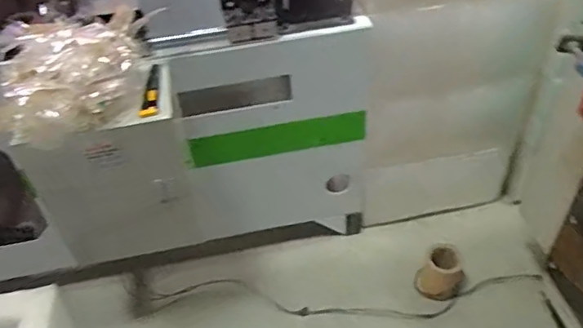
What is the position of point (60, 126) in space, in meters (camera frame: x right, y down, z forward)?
(-0.398, -0.064, 0.954)

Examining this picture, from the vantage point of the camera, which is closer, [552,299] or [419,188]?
[552,299]

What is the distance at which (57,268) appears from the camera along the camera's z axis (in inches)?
63.20

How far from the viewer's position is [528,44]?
138.0cm

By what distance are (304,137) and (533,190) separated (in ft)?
2.493

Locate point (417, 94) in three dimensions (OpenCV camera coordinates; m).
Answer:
(0.324, -0.179, 1.422)

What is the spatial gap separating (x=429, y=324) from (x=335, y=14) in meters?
0.870

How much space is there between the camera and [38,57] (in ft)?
3.249

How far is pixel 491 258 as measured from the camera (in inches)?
63.80

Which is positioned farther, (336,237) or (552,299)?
(336,237)

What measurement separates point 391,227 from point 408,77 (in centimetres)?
55.9

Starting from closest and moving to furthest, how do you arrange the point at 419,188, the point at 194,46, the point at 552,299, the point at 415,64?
the point at 194,46
the point at 415,64
the point at 552,299
the point at 419,188

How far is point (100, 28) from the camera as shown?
104.2 cm

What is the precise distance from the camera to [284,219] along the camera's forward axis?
5.423 feet

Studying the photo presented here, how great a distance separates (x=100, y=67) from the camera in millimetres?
1020

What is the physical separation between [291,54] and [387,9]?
246 millimetres

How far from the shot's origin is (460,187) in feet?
5.631

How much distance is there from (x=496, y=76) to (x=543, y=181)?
1.382ft

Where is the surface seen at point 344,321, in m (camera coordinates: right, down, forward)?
(0.146, 0.436, 1.538)

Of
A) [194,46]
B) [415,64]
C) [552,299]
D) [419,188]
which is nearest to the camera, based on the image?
[194,46]

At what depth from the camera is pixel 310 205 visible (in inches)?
64.03

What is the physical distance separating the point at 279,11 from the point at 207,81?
0.745 feet

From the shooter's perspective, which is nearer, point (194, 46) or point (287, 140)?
point (194, 46)
